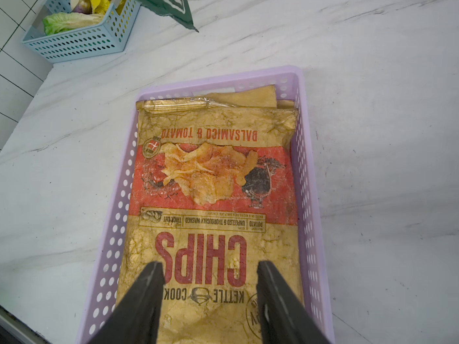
Q1. How far does the hand have to reach forward to get level with the basket near 286,76? Roughly is fine.
A1. About 248 mm along the axis.

Q2. how much further forward from the fingertips to the CHIPS bag near 212,211
Roughly is fine.
A2. The CHIPS bag near 212,211: 148 mm.

Q3. How much do the fingers need to go left or right to get in line with the basket near 286,76? Roughly is fine.
A3. 102 mm right.

Q4. Up-down offset from the TCP line to the basket near 286,76, per the wrist camera? Roughly is fine.
A4. That's 35 mm up, gripper frame.

Q5. Is the CHIPS bag near 212,211 left or right of the gripper, and by how much? Roughly is fine.
A5. 1 mm right, more or less.

